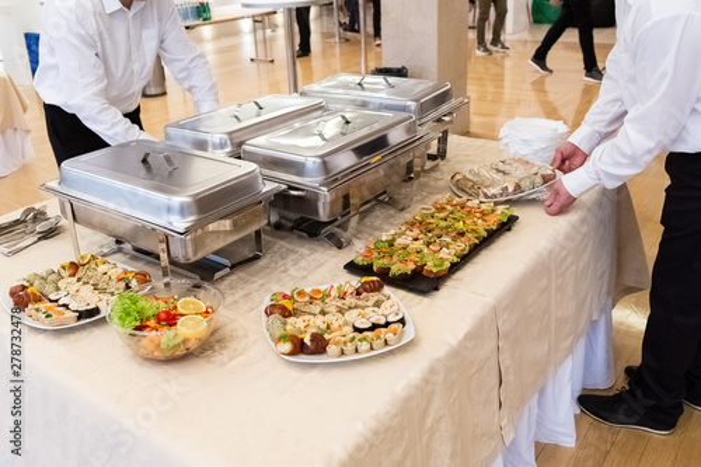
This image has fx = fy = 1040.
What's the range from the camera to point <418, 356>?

2.44 meters

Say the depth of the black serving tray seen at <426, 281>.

2.72 meters

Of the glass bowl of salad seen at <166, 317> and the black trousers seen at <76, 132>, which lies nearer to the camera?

the glass bowl of salad

